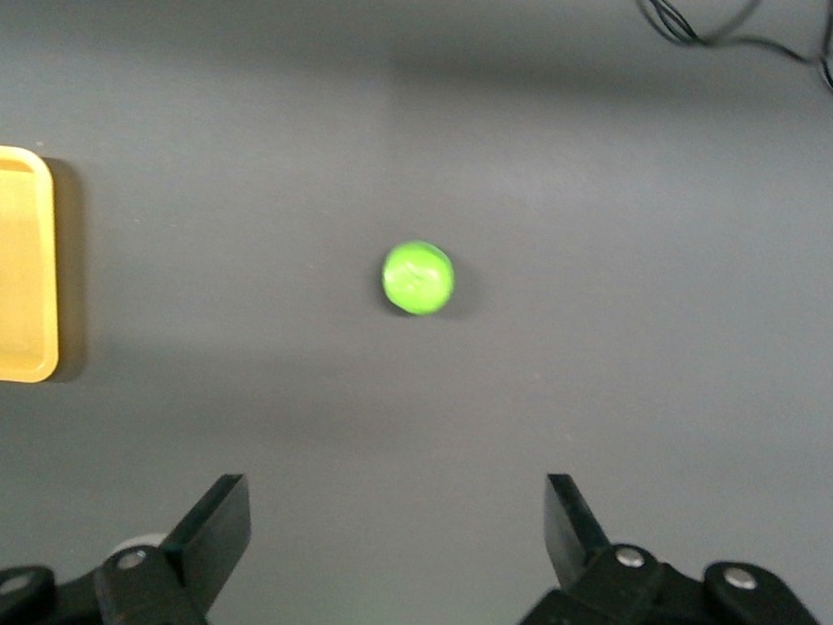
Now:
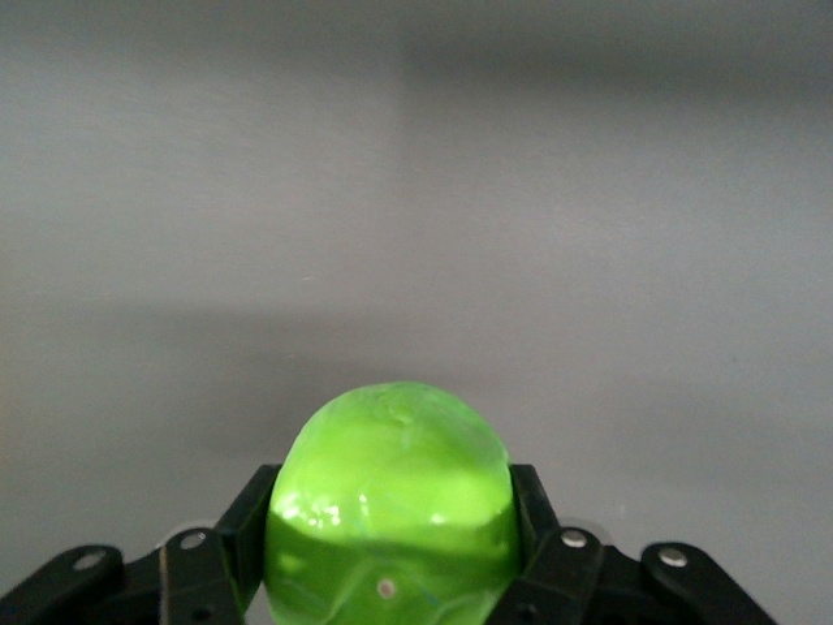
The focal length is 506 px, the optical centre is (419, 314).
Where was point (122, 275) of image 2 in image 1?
[204, 208]
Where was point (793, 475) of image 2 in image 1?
[646, 348]
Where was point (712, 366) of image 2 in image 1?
[592, 273]
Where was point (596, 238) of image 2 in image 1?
[515, 187]
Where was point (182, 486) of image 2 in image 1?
[238, 355]
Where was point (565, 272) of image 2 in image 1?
[495, 209]
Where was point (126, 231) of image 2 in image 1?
[208, 178]
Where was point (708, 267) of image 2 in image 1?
[587, 207]
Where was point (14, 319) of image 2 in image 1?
[129, 238]
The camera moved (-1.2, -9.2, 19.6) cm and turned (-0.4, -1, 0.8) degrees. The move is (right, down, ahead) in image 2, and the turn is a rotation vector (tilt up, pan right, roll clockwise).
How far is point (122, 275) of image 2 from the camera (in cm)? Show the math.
Same point in image 1: (204, 208)
Lens distortion: small
With the camera's turn undone = (204, 208) rotated by (0.4, 1, -0.8) degrees = (213, 208)
Parallax in x = 213 - 122 = 91 px
Pixels from centre = 213 - 419 = -206 px
Depth = (focal length · move right - pixels from centre · move ahead) / parallax = (506 · (-1.2) - (-206) · 19.6) / 91 = (-607.2 - (-4037.6)) / 91 = 3430.4 / 91 = 37.7 cm
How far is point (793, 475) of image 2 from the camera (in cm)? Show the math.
Same point in image 1: (646, 348)
Lens distortion: small
With the camera's turn undone = (646, 348) rotated by (0.4, 1, -0.8) degrees = (657, 341)
Parallax in x = 657 - 793 = -136 px
Pixels from centre = 657 - 419 = 238 px
Depth = (focal length · move right - pixels from centre · move ahead) / parallax = (506 · (-1.2) - 238 · 19.6) / (-136) = (-607.2 - 4664.8) / (-136) = -5272 / (-136) = 38.8 cm
